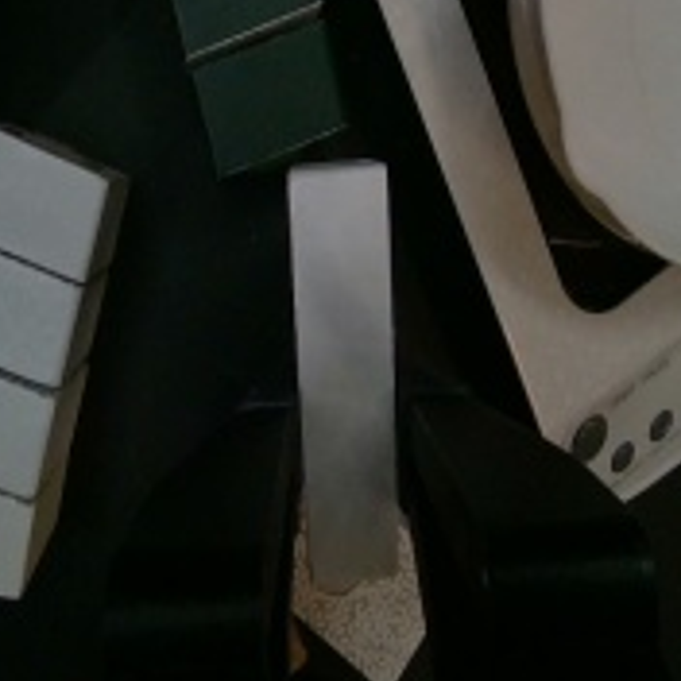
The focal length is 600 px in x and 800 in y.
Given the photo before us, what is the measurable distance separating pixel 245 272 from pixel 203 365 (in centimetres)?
2.5

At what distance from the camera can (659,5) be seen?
0.16 meters

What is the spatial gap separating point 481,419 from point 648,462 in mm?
117

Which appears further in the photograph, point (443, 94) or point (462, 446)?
point (443, 94)

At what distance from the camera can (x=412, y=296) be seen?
7.53 inches

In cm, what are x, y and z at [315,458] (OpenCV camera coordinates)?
(-0.5, 1.6, 11.2)

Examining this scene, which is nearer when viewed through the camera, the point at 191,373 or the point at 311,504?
the point at 311,504

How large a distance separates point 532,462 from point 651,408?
0.12m

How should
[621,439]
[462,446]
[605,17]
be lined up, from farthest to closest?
[621,439] → [605,17] → [462,446]

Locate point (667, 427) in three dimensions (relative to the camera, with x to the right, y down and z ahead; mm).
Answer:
(102, 20, 197)

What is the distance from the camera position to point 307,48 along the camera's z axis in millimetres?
149

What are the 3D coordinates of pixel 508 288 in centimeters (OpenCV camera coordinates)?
(4.8, -1.1, 17.5)

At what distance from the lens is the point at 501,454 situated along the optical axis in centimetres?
9.6

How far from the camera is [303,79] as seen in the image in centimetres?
15.0

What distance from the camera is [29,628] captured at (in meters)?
0.19

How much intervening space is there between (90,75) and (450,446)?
0.13m

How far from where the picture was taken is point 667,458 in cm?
20.0

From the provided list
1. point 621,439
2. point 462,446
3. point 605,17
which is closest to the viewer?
point 462,446

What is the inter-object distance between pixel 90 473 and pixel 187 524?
11.9 cm

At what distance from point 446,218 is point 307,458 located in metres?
0.10

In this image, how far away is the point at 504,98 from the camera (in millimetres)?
167

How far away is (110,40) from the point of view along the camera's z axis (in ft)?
0.54
